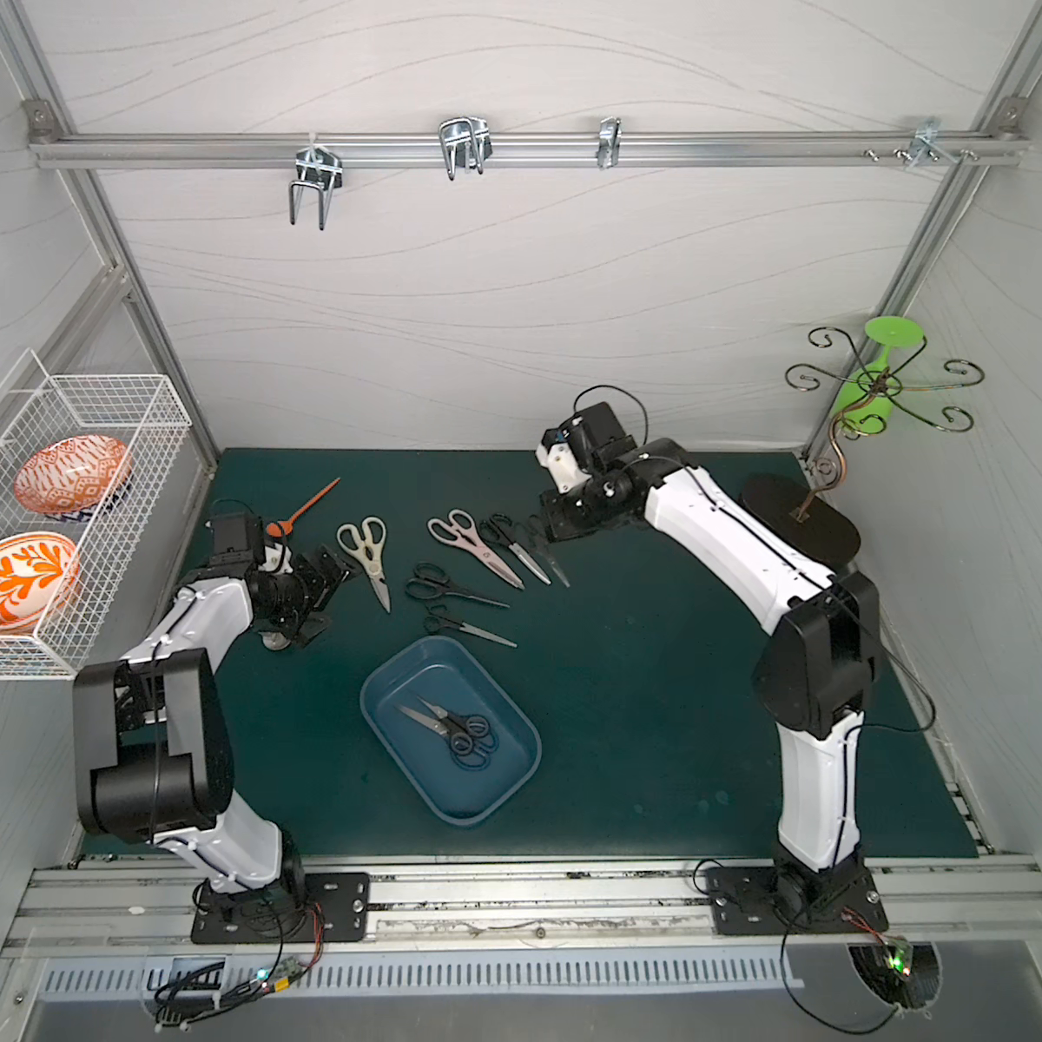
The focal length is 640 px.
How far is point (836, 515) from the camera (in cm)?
111.5
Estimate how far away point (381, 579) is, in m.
1.05
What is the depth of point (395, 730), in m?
0.89
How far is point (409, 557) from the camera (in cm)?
108.5
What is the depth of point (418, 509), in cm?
114.7
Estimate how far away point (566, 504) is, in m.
0.80
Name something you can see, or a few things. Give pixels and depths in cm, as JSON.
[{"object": "cream handled kitchen scissors", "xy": [366, 540], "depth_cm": 109.5}, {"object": "blue handled scissors", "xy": [482, 752], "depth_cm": 86.1}, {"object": "black handled large scissors", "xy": [459, 731], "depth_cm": 87.3}, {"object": "blue plastic storage box", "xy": [438, 670], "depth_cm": 94.2}, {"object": "black scissors", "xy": [439, 618], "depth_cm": 100.4}, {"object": "black scissors", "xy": [429, 583], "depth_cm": 104.6}]
